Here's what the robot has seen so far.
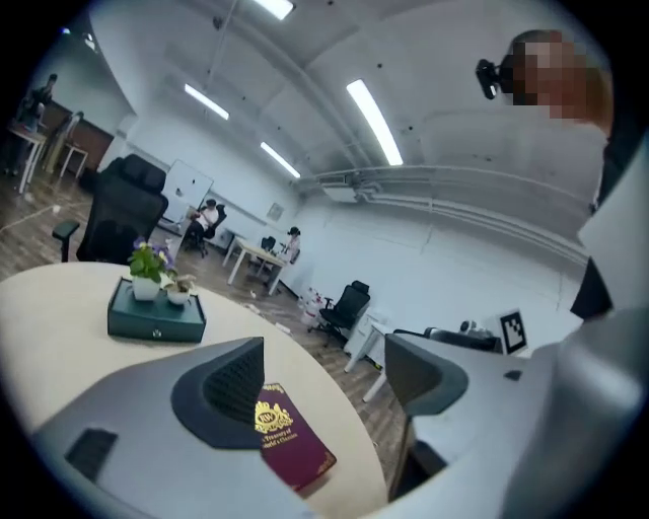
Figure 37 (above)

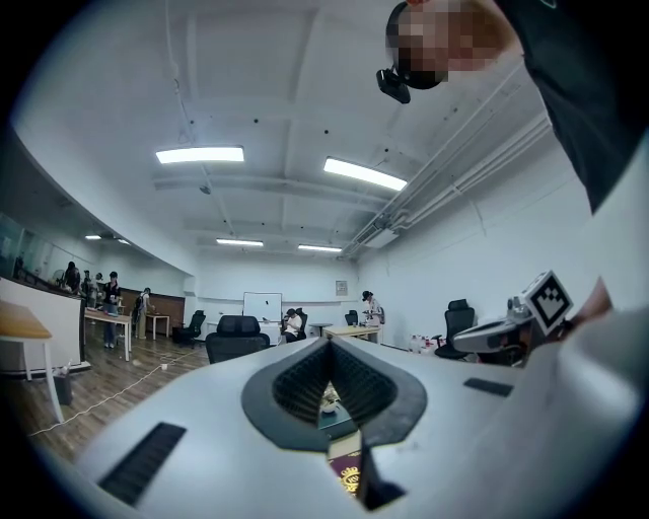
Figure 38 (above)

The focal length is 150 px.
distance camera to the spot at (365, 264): 5.26 m
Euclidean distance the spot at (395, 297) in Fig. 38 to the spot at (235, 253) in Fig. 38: 5.04 m
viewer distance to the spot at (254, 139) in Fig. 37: 3.24 m
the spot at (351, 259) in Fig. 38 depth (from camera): 5.85 m
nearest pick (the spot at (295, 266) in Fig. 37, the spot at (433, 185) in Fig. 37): the spot at (433, 185) in Fig. 37
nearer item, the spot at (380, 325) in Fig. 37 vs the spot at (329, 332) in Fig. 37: the spot at (380, 325) in Fig. 37
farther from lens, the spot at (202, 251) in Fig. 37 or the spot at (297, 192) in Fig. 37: the spot at (297, 192) in Fig. 37
